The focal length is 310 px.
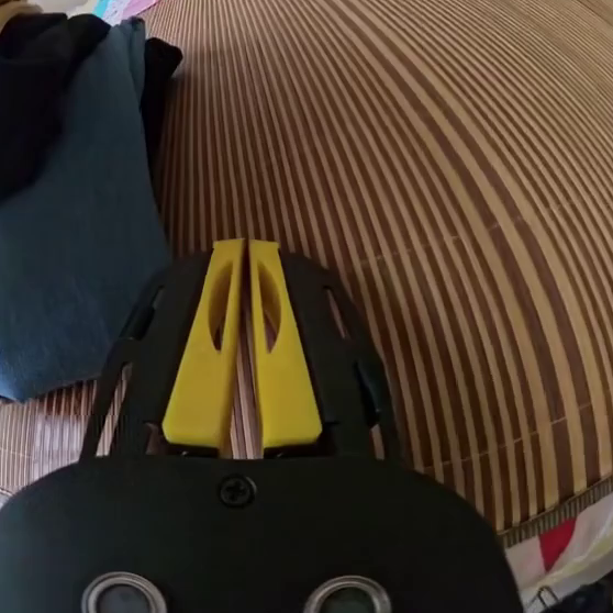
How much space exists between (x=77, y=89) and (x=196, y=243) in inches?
7.47

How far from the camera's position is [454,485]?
169 mm

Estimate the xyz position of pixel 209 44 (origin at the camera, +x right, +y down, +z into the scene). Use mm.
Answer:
(-136, -398, 342)

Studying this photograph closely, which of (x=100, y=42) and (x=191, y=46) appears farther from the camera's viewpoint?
(x=191, y=46)

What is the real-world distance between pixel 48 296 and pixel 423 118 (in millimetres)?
327

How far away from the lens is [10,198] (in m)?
0.145

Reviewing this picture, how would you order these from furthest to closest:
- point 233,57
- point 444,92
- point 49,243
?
point 233,57, point 444,92, point 49,243

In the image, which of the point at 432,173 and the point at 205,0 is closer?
the point at 432,173

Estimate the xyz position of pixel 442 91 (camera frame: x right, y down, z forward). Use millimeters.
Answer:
(134, -186, 226)

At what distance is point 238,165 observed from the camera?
10.29 inches

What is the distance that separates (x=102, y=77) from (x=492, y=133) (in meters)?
0.365

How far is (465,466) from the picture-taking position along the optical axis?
0.169 m

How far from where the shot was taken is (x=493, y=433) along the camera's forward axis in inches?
6.61

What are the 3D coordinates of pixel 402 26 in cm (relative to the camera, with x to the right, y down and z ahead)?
(13.2, -31.6, 25.9)

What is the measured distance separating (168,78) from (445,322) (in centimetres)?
43.6

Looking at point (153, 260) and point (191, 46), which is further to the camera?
point (191, 46)

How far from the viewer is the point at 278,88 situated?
0.275 metres

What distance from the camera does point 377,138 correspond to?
232mm

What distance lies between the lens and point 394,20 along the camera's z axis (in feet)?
0.869

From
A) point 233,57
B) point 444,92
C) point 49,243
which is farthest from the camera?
point 233,57

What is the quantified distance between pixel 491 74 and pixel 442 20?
121 millimetres

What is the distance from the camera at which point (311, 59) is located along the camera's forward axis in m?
0.275
